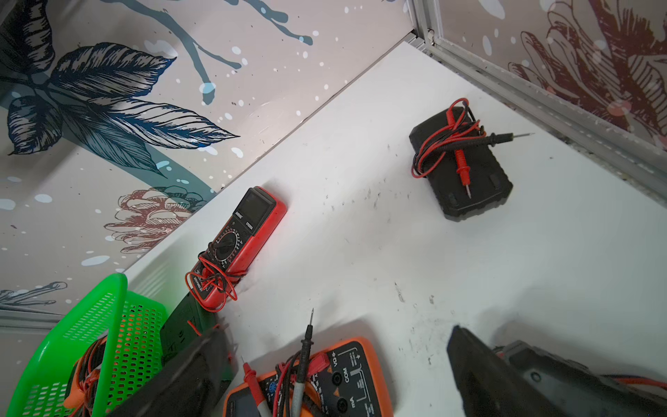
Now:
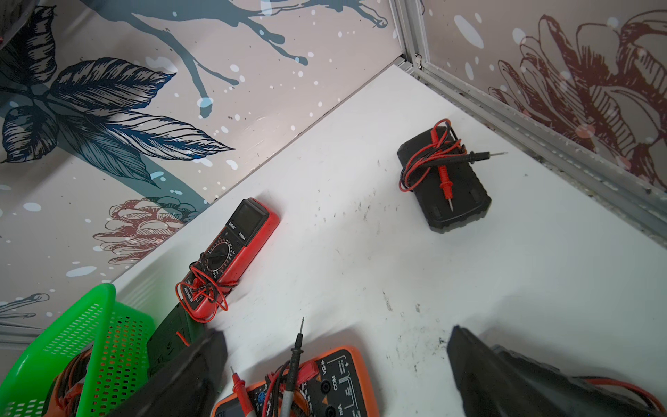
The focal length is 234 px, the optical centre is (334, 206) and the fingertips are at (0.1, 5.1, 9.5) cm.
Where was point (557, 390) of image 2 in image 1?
[584, 389]
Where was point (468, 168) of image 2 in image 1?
[487, 151]
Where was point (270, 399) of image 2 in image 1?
[281, 390]
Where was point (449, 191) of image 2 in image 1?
[466, 176]
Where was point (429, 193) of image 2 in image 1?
[444, 179]
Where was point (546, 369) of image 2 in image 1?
[572, 367]
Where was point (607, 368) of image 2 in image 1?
[640, 366]
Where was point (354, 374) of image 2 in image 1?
[366, 366]
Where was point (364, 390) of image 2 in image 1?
[376, 383]
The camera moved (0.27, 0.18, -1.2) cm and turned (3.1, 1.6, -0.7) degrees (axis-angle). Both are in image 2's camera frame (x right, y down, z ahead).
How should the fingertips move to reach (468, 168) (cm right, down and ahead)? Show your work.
In image 1: (487, 151)
Lens distortion: small
Without the rotation = (487, 151) rotated by (-3.1, -1.6, 0.7) degrees = (477, 167)
Shift in x = 477 − 468 = 9 px, too small to triangulate
Depth by eye ≈ 26.1 cm
Right of the camera ≈ 14.9 cm
Down from the camera ≈ -3.9 cm
Offset = (right, down, depth) − fingertips = (14.9, -3.9, 26.1) − (0.1, 5.1, 9.5) = (14.8, -9.0, 16.6) cm
Would the fingertips close on that exact spot? no
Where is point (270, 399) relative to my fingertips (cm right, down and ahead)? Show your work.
In image 1: (281, 390)
Lens distortion: small
Without the rotation = (281, 390) rotated by (-3.1, -1.6, 0.7) degrees = (269, 412)
Shift in y = 412 − 399 = 13 px
Pixels from centre = 412 − 206 = 206 px
Depth = (focal length × move down − pixels from centre × move ahead) / shift = (234 × 0.18 − 206 × (-1.2)) / 13 = (42.12 − (-247.2)) / 13 = 289.32 / 13 = 22.3 cm
Right of the camera ≈ -6.2 cm
Down from the camera ≈ 17.2 cm
Offset = (right, down, depth) − fingertips = (-6.2, 17.2, 22.3) − (0.1, 5.1, 9.5) = (-6.3, 12.1, 12.8) cm
Would the fingertips close on that exact spot? no
